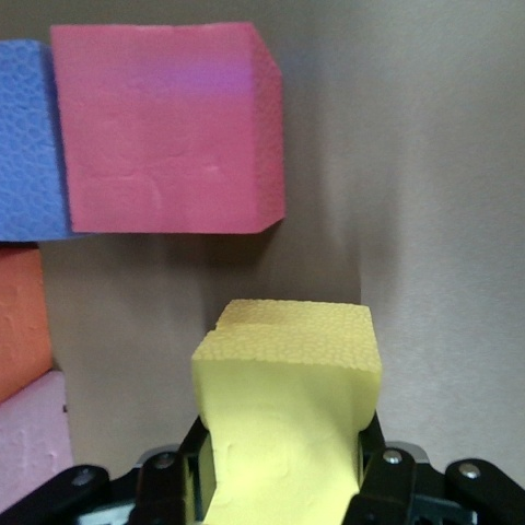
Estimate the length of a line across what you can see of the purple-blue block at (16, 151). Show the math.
Actual span ≈ 5.9 cm
Endpoints: (14, 41), (18, 242)
Span in the image = √((18 − 14)² + (242 − 41)²) = 201 px
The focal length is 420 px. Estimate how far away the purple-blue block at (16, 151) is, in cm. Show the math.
Depth = focal length × actual span / span in the image = 420 × 5.9 / 201 = 12.3 cm
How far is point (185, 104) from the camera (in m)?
0.12
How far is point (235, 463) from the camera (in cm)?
13.3
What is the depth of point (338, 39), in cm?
17.3
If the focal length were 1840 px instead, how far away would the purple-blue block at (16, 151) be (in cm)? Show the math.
Depth = focal length × actual span / span in the image = 1840 × 5.9 / 201 = 54.0 cm
